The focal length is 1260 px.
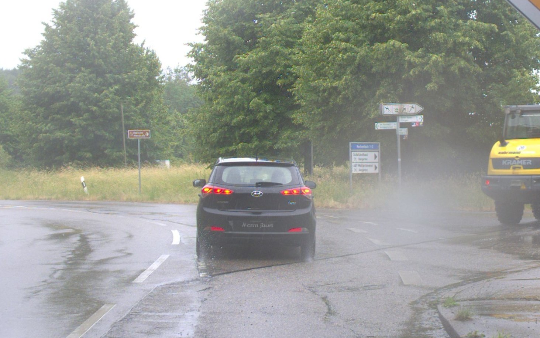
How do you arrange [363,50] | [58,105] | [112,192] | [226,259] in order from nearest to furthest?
[226,259], [363,50], [112,192], [58,105]

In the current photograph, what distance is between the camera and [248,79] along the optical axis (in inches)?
1913

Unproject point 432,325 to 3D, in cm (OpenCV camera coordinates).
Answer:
(148, 141, 1150)

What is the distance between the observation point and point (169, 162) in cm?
6830

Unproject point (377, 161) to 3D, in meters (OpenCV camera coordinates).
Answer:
(3.18, -0.21, 37.54)

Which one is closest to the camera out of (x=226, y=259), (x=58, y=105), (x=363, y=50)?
(x=226, y=259)

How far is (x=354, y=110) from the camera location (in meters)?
42.4

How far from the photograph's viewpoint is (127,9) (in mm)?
68278

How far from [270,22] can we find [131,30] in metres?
17.9

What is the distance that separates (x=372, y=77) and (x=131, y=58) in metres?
29.4

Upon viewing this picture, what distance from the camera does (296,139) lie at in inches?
1884

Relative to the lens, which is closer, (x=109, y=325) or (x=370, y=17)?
(x=109, y=325)

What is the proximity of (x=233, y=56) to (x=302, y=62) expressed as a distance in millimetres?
4043

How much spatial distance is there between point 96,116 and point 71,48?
4051 millimetres

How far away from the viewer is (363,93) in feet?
131

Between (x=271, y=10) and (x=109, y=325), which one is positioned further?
(x=271, y=10)

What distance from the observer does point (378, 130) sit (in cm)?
4159

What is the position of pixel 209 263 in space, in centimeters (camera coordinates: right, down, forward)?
(-82, 128, 1733)

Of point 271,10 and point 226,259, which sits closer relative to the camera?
point 226,259

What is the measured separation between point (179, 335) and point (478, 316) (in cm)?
264

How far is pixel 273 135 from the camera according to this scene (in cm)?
4942

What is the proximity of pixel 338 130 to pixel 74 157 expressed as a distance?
26.8m

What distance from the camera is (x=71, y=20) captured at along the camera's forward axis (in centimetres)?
6712
